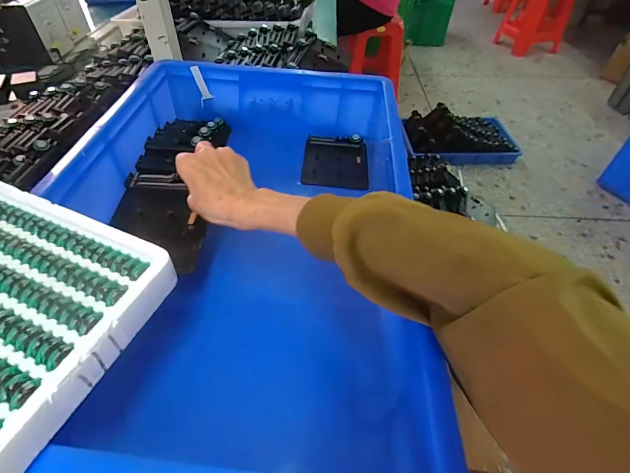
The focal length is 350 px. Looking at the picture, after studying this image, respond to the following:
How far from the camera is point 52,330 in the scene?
230 mm

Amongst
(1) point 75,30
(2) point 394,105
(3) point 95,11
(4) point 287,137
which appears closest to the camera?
(2) point 394,105

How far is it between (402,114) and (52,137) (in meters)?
2.340

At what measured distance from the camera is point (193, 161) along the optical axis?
34.5 centimetres

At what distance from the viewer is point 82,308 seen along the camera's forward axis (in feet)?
0.792

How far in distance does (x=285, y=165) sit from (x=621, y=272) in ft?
5.199

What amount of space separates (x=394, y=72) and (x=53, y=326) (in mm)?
2633

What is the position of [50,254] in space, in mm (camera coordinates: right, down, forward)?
(-217, 14, 271)

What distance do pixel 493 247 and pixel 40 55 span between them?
3.979 feet

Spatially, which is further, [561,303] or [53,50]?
[53,50]

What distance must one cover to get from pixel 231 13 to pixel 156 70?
516mm

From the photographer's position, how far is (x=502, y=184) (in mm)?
1987

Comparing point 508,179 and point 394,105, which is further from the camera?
point 508,179

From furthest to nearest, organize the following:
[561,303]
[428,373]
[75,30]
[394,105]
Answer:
[75,30], [394,105], [428,373], [561,303]

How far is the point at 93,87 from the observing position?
0.651 metres

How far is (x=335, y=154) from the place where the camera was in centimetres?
63.6

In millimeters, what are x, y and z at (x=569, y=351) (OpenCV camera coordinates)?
(122, 55, 182)

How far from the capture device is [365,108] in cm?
63.7

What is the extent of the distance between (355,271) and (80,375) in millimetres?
192

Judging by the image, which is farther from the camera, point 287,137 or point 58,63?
point 58,63

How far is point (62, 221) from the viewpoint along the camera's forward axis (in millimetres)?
294

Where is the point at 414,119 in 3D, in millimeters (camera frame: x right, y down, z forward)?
(617, -739, 2198)

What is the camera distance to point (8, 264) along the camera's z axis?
26.2 cm
